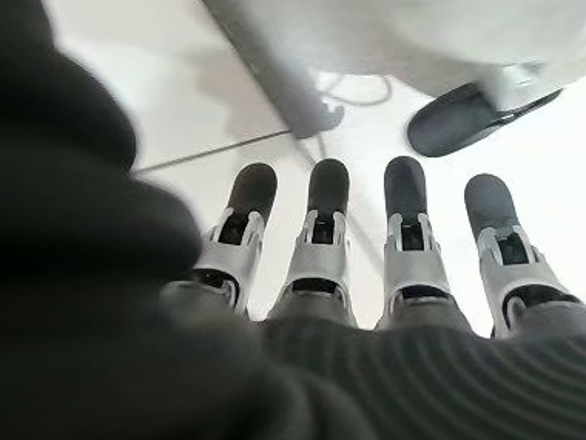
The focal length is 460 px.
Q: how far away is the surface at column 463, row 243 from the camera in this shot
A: 52.3cm
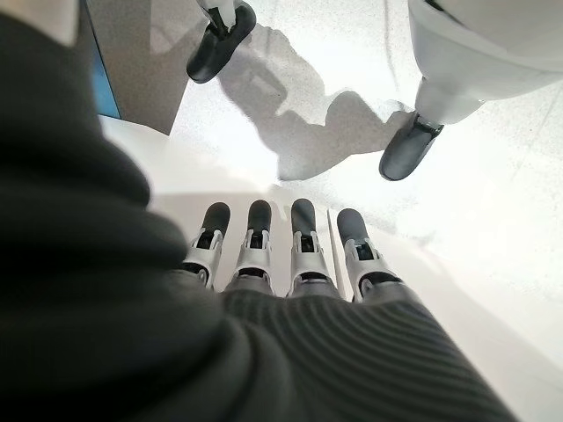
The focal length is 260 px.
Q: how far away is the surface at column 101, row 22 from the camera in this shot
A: 62.3cm
